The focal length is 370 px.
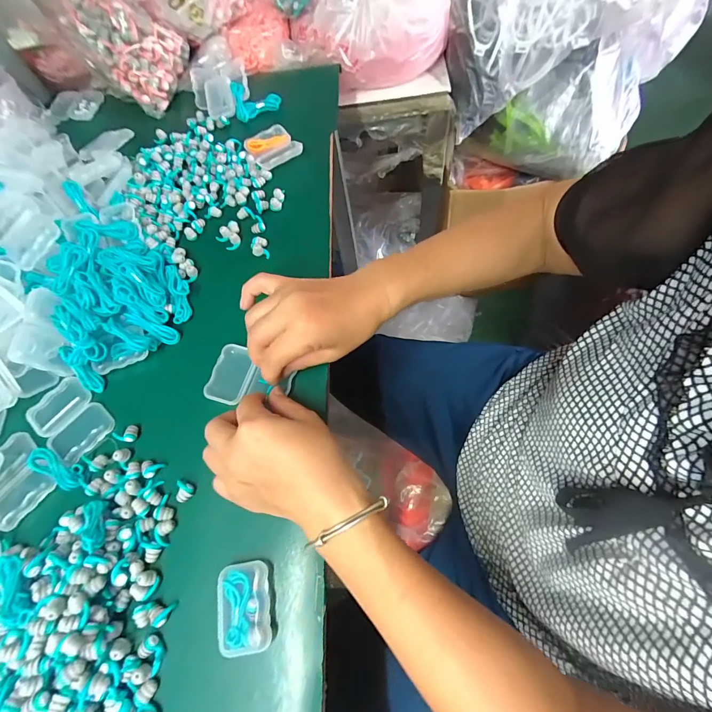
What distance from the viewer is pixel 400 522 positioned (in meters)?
0.518

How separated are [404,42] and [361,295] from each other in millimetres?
476

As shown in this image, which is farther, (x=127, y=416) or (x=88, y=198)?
(x=88, y=198)

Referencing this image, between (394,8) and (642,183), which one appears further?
(394,8)

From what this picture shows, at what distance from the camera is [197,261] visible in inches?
16.33

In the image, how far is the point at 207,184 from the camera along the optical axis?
1.488 ft

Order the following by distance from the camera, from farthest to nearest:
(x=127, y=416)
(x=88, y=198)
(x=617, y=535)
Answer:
1. (x=88, y=198)
2. (x=127, y=416)
3. (x=617, y=535)

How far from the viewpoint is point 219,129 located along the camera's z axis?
1.663 ft

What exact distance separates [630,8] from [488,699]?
881 millimetres

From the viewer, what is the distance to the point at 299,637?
0.867 feet

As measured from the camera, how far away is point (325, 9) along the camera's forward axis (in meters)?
0.551

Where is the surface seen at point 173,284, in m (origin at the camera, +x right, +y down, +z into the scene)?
(-0.185, -0.073, 0.379)

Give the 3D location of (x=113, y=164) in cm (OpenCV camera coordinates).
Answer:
(-28.3, -22.4, 43.7)

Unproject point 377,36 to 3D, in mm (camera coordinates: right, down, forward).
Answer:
(31, -461, 538)

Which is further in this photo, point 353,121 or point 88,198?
point 353,121

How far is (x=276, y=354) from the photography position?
0.292 m

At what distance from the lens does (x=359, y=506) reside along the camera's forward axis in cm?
23.9

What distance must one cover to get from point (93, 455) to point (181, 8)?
588 mm

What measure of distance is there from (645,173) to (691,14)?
0.813m

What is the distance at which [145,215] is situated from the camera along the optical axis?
0.429 m

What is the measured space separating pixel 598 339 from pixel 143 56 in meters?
0.656

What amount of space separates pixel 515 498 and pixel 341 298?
0.769 ft

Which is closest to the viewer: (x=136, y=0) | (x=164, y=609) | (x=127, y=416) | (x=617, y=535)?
(x=617, y=535)
